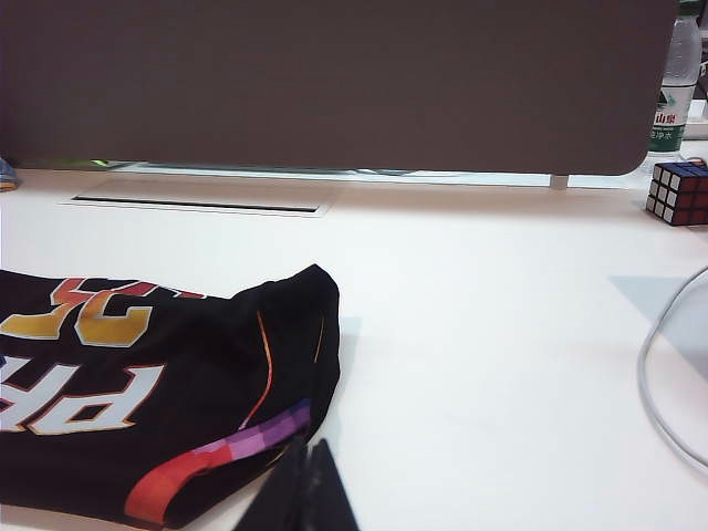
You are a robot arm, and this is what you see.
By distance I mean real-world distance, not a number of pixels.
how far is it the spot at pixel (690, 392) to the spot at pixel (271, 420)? approx. 0.275 m
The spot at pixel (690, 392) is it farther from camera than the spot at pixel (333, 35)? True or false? false
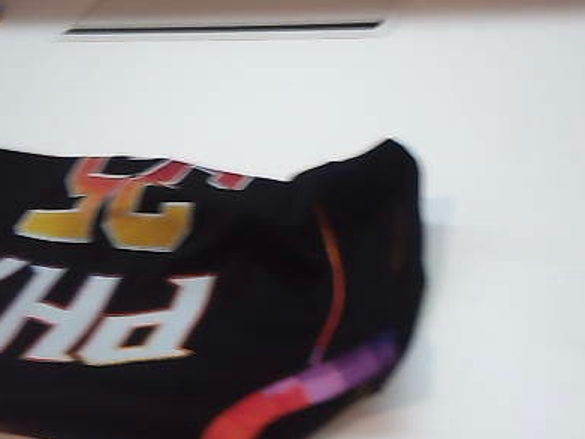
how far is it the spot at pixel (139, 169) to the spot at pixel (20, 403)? approx. 0.188 m
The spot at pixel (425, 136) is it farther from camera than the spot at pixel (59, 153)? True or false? false
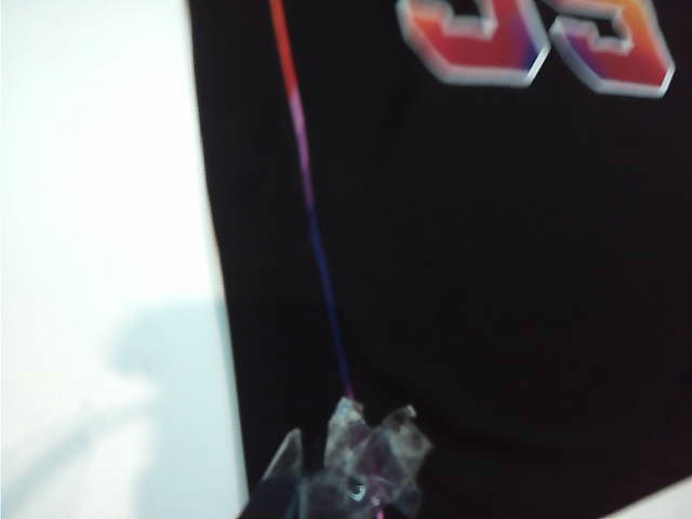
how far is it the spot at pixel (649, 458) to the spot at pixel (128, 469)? approx. 0.237 m
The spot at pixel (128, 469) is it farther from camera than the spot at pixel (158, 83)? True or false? false
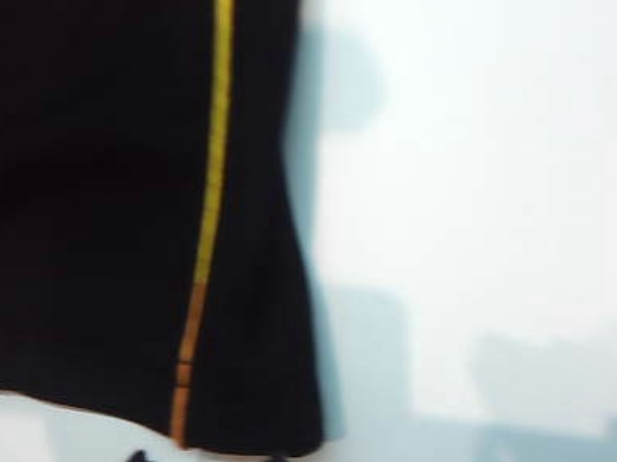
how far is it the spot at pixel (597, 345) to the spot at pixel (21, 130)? approx. 0.165 m
